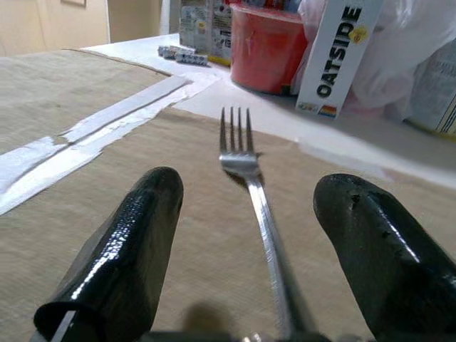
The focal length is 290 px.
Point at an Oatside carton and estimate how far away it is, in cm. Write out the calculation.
Location: (349, 21)
Endpoints: (313, 46), (360, 61)
Apparent span = √((360 − 313)² + (61 − 46)²) = 49 px
Real span ≈ 4.6 cm
Distance from the camera = focal length × real span ÷ apparent span = 290 × 4.6 ÷ 49 = 27.2 cm
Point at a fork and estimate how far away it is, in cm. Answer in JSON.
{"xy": [238, 159], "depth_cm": 19.6}
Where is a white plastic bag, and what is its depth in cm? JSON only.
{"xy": [414, 28], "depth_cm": 24.2}
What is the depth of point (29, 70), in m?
0.282
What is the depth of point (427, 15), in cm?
23.9
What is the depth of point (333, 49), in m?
0.267
